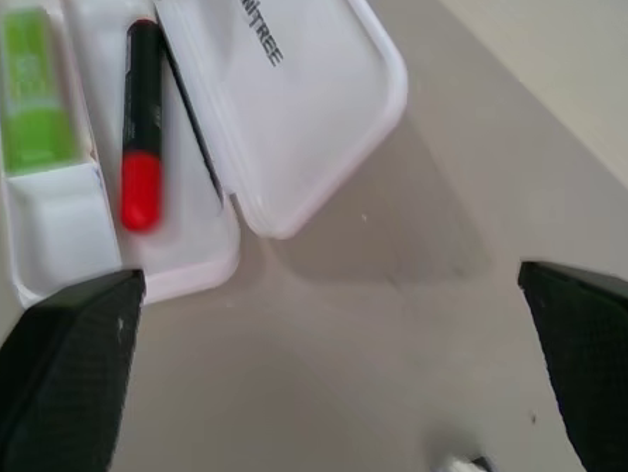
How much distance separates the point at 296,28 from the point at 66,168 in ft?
0.376

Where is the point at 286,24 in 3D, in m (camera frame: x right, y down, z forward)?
(-0.011, -0.081, 0.213)

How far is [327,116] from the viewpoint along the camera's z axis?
0.194m

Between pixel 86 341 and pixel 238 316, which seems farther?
pixel 238 316

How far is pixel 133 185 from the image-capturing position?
234 mm

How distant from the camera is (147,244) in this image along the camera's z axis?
0.234 meters

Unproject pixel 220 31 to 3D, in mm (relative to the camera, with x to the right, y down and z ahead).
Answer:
(-43, -93, 250)

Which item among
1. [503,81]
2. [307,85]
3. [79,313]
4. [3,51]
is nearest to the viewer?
[79,313]

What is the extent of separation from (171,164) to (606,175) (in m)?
0.227

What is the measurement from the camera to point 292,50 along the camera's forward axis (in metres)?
0.210

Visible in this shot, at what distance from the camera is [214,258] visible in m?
0.231

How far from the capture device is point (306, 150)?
20.5 centimetres

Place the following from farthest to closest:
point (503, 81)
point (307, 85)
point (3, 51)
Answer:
point (503, 81), point (3, 51), point (307, 85)

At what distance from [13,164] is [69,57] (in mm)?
82

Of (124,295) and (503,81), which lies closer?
(124,295)

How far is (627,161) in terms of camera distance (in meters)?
0.311

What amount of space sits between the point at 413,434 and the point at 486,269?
0.085 metres

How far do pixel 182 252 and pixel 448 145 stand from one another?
15.1 cm

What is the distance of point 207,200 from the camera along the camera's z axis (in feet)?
0.818

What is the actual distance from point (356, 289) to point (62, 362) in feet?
0.586

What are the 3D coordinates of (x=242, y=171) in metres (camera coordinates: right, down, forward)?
(-0.031, -0.028, 0.239)

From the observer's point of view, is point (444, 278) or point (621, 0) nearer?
point (444, 278)

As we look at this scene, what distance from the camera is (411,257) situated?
0.251 meters
